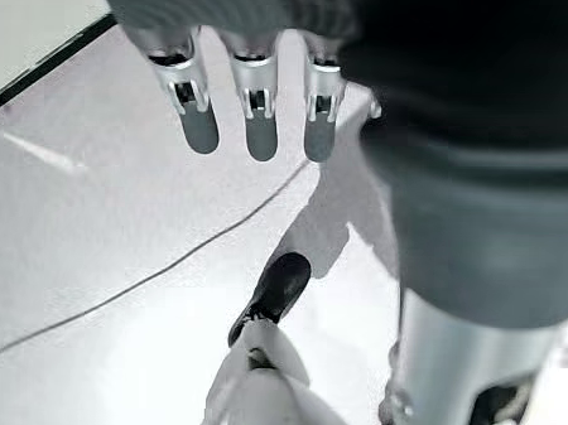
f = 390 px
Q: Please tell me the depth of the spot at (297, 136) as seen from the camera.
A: That's 67.3 cm.
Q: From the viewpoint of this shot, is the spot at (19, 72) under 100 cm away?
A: yes
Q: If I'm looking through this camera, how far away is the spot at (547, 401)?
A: That's 64.5 cm.
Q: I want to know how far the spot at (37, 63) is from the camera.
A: Roughly 64.9 cm.
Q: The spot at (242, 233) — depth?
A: Approximately 64.9 cm.
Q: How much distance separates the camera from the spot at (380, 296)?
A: 65.5 cm, roughly.
